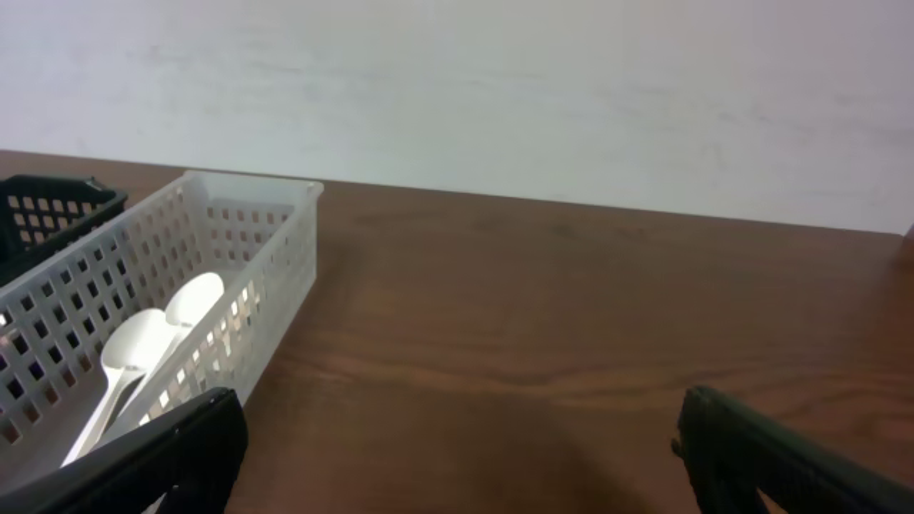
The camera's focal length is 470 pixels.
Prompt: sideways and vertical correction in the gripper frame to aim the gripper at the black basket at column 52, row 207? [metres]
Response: The sideways and vertical offset from the gripper's axis to the black basket at column 52, row 207 is 0.323 metres to the left and 0.047 metres down.

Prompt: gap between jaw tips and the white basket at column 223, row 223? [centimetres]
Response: My estimate: 37.2 centimetres.

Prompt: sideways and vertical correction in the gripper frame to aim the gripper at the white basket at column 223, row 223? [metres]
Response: It's 0.202 metres to the left and 0.071 metres down.

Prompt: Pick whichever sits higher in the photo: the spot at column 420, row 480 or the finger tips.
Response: In the photo, the finger tips appear higher than the spot at column 420, row 480.

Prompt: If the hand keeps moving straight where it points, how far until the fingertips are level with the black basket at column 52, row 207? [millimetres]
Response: I'd say 276 millimetres.

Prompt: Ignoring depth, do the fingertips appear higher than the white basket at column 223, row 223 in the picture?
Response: No.

